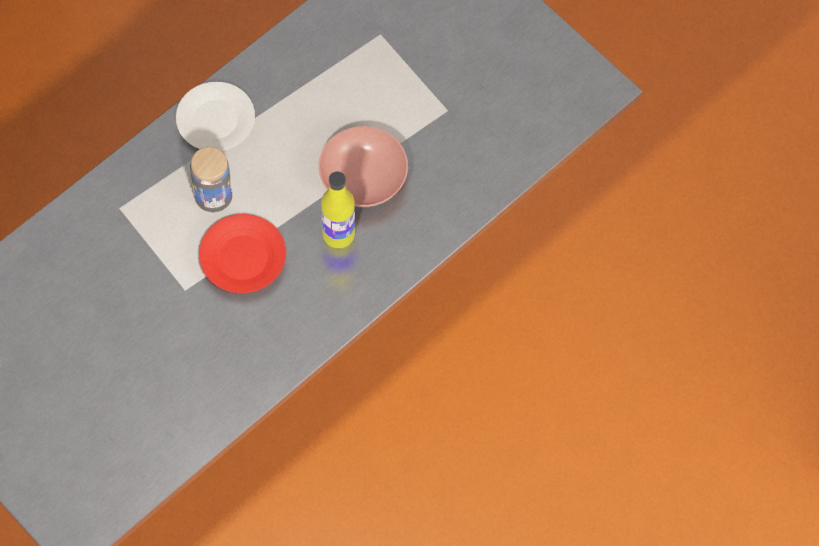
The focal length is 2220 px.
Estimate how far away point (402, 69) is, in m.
4.300
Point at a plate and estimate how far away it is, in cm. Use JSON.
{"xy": [215, 116], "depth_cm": 424.7}
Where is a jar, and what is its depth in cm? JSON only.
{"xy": [211, 179], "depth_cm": 404.3}
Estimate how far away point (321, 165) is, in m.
4.171
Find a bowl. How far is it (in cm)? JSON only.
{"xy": [365, 164], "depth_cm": 421.1}
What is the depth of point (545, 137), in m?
4.245
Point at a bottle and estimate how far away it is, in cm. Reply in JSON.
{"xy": [338, 212], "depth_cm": 401.0}
